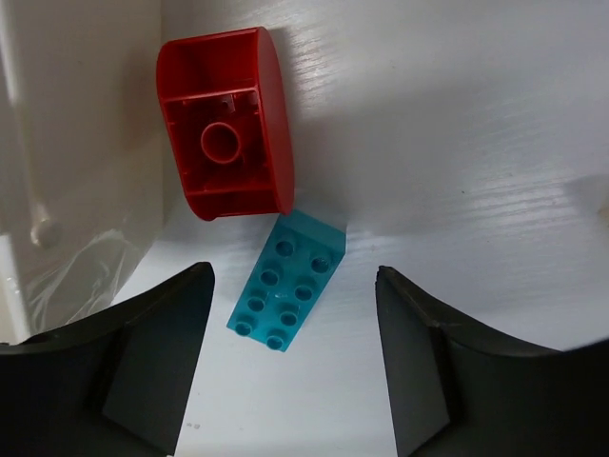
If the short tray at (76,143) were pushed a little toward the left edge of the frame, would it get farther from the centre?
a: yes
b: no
a
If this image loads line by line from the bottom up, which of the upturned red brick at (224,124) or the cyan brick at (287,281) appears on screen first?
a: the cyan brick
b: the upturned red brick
a
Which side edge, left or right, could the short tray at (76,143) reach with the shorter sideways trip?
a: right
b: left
b
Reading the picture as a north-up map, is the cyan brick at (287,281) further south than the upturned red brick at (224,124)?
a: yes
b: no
a
